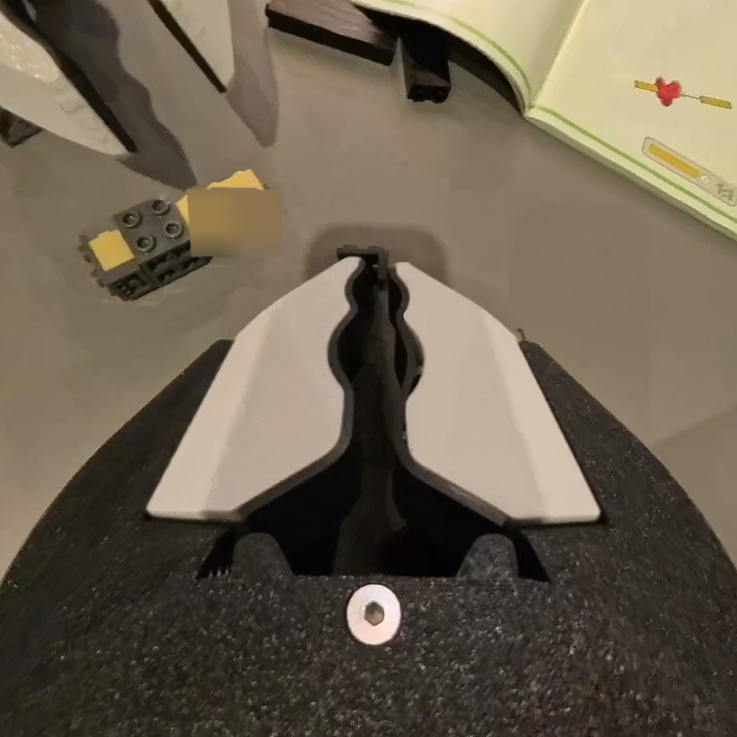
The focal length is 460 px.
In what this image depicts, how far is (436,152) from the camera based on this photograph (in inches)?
6.36

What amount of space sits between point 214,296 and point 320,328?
0.197ft

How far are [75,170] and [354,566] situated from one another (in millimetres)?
149

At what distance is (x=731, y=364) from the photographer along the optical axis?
17.2cm

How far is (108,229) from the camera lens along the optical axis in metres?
0.139

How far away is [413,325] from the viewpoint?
0.325 ft

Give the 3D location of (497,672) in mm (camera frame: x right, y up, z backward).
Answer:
(13, -29, -50)

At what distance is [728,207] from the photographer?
0.584 feet

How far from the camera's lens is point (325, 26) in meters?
0.152

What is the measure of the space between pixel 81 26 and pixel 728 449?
27.4 cm

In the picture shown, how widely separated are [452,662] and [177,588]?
0.109ft

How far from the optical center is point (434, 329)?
9.8 centimetres

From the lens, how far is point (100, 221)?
0.139 meters

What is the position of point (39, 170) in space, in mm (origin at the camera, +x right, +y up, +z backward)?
(-103, 63, -137)

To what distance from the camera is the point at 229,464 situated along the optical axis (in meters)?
0.073

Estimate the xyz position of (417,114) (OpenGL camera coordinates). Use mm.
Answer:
(19, 100, -162)
